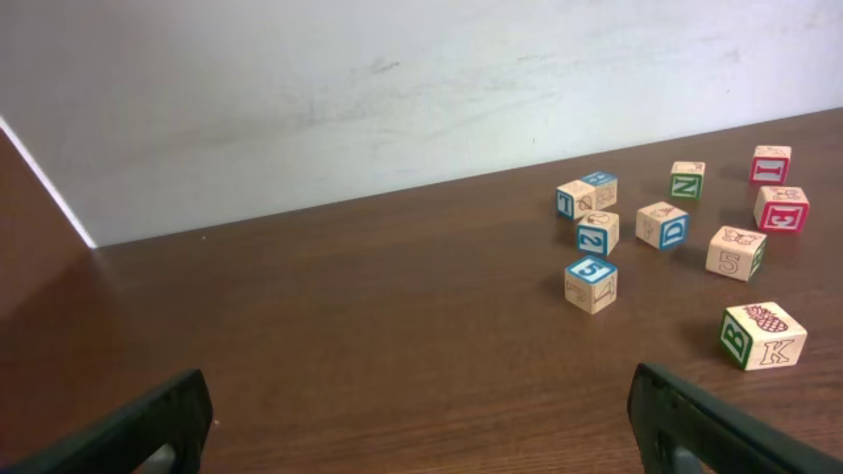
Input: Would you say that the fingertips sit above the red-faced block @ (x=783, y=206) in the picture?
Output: no
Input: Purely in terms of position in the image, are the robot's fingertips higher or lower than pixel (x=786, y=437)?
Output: higher
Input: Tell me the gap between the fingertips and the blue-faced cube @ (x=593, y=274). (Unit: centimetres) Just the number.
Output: 27.6
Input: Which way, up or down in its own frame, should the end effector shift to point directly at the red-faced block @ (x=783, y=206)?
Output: down
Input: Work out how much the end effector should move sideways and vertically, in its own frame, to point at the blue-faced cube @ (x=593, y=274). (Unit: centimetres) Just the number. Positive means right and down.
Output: 13.5, 10.1
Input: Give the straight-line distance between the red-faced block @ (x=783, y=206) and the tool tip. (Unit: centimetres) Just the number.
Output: 42.5
